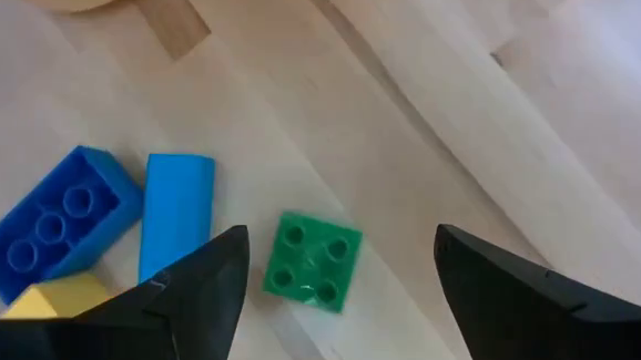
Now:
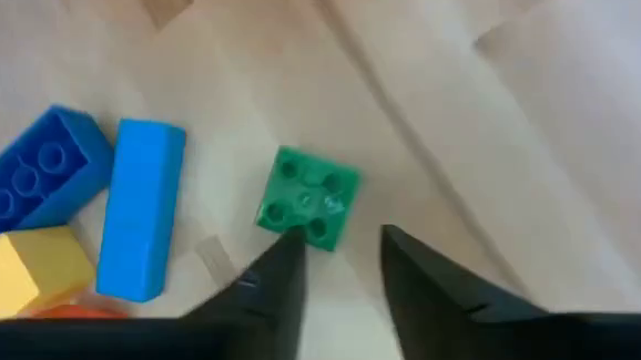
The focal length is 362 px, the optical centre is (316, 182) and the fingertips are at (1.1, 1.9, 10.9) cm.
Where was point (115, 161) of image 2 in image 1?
[146, 198]
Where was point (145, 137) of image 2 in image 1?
[177, 171]
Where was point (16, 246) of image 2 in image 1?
[49, 299]
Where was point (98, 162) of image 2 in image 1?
[129, 201]
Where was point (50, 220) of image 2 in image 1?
[75, 268]
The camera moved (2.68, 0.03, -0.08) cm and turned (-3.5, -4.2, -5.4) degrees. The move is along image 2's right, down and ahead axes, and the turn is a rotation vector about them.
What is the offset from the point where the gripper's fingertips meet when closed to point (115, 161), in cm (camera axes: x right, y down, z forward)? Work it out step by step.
Same point in image 1: (146, 198)
Lens distortion: small
With the camera's turn undone = (146, 198) rotated by (3.5, 4.2, 5.4) degrees = (178, 161)
Disparity in x = 178 - 115 = 63 px
Pixels from centre = 178 - 316 = -138 px
Depth = (focal length × move right - pixels from centre × move ahead) / disparity = (362 × 2.68 - (-138) × (-0.08)) / 63 = (970.16 - 11.04) / 63 = 959.12 / 63 = 15.2 cm
Right of the camera = (x - centre x) × depth / focal length = (115 - 316) × 15.2 / 362 = -8.4 cm
Down from the camera = (y - centre y) × depth / focal length = (161 - 182) × 15.2 / 362 = -0.9 cm
From the fingertips = (right, down, depth) - fingertips = (-8.4, -0.9, 15.2) - (1.1, 1.9, 10.9) = (-9.5, -2.8, 4.3) cm
Would the fingertips close on that exact spot? no
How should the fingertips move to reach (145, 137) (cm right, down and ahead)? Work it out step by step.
Same point in image 1: (177, 171)
Lens distortion: small
With the camera's turn undone = (177, 171) rotated by (3.5, 4.2, 5.4) degrees = (209, 138)
Disparity in x = 209 - 145 = 64 px
Pixels from centre = 209 - 316 = -107 px
Depth = (focal length × move right - pixels from centre × move ahead) / disparity = (362 × 2.68 - (-107) × (-0.08)) / 64 = (970.16 - 8.56) / 64 = 961.6 / 64 = 15.0 cm
Right of the camera = (x - centre x) × depth / focal length = (145 - 316) × 15.0 / 362 = -7.1 cm
Down from the camera = (y - centre y) × depth / focal length = (137 - 182) × 15.0 / 362 = -1.9 cm
From the fingertips = (right, down, depth) - fingertips = (-7.1, -1.9, 15.0) - (1.1, 1.9, 10.9) = (-8.2, -3.8, 4.1) cm
Would the fingertips close on that exact spot? no
